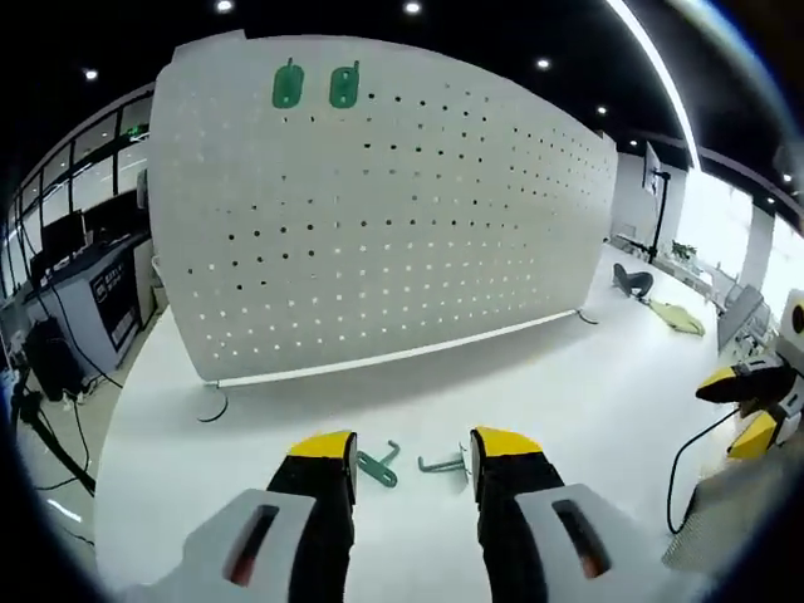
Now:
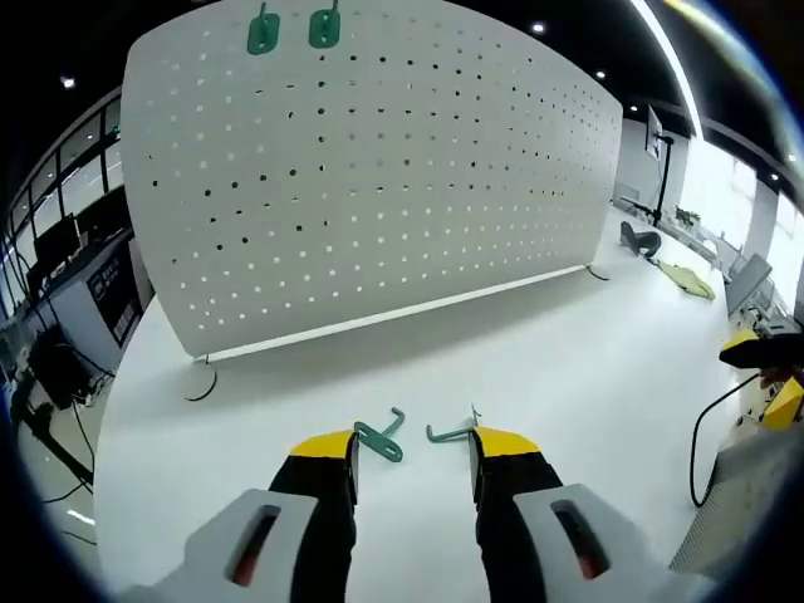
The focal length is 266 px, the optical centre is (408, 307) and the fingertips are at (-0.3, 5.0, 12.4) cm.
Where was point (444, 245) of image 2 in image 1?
[441, 296]
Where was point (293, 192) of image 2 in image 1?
[309, 245]
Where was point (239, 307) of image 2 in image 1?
[253, 341]
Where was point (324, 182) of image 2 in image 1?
[338, 238]
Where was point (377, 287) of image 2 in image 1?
[380, 332]
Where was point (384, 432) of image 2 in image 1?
[381, 461]
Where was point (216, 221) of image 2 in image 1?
[238, 265]
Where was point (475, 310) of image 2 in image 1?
[468, 355]
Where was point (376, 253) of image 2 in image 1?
[380, 302]
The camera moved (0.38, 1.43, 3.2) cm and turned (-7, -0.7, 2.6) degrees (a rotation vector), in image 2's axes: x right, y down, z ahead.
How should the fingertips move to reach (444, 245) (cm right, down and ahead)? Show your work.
In image 1: (441, 296)
Lens distortion: too large to triangulate
Depth by eye ≈ 29.3 cm
Right of the camera ≈ 4.0 cm
Down from the camera ≈ -7.0 cm
Offset = (right, down, depth) − fingertips = (4.0, -7.0, 29.3) − (-0.3, 5.0, 12.4) = (4.3, -12.0, 16.9) cm
Would the fingertips close on that exact spot? no
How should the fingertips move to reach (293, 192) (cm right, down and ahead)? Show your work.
In image 1: (309, 245)
Lens distortion: too large to triangulate
Depth by eye ≈ 19.5 cm
Right of the camera ≈ -9.8 cm
Down from the camera ≈ -9.7 cm
Offset = (right, down, depth) − fingertips = (-9.8, -9.7, 19.5) − (-0.3, 5.0, 12.4) = (-9.5, -14.7, 7.1) cm
Would the fingertips close on that exact spot? no
